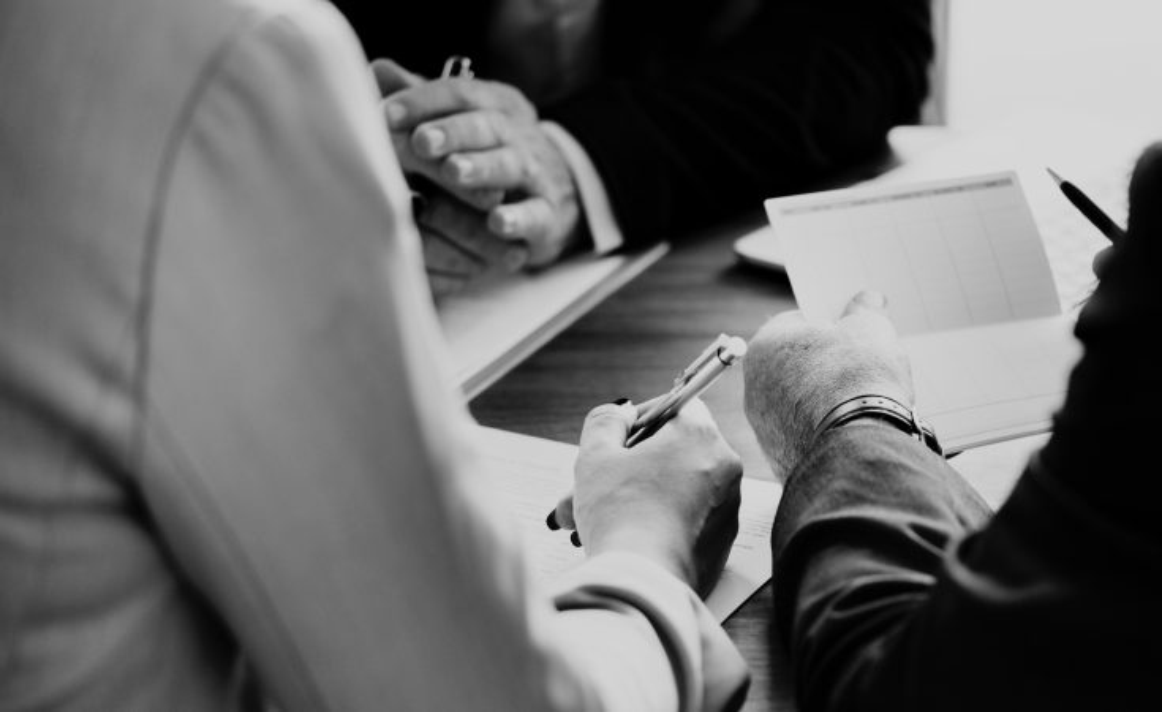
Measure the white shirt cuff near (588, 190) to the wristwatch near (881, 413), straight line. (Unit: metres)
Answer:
~0.51 m
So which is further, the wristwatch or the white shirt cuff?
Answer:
The white shirt cuff
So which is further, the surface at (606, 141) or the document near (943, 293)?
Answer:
The surface at (606, 141)
